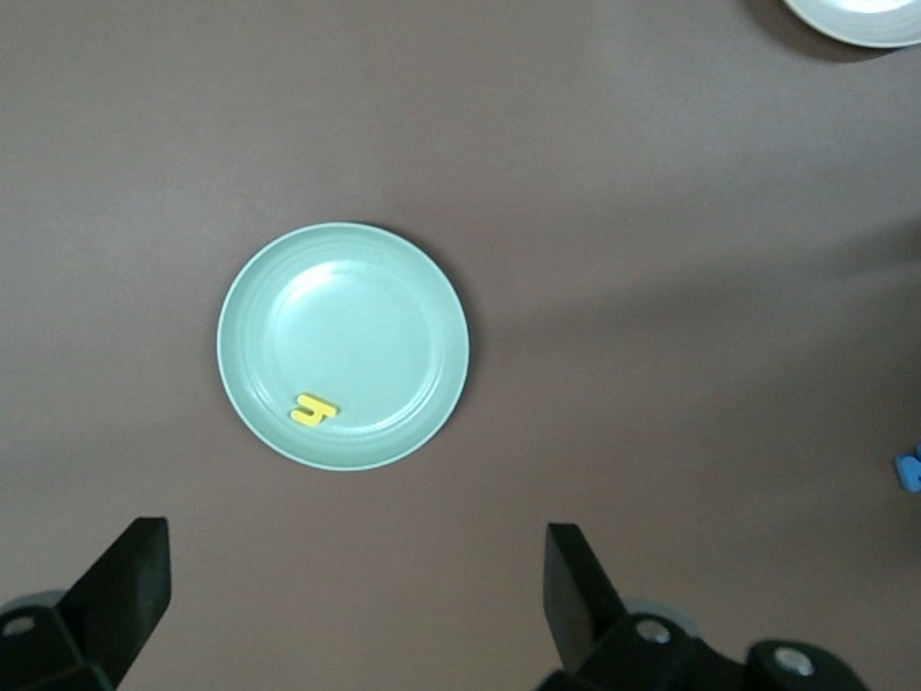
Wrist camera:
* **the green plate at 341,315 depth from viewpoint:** 52.2cm
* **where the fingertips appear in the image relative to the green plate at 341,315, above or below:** Below
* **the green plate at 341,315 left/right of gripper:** Left
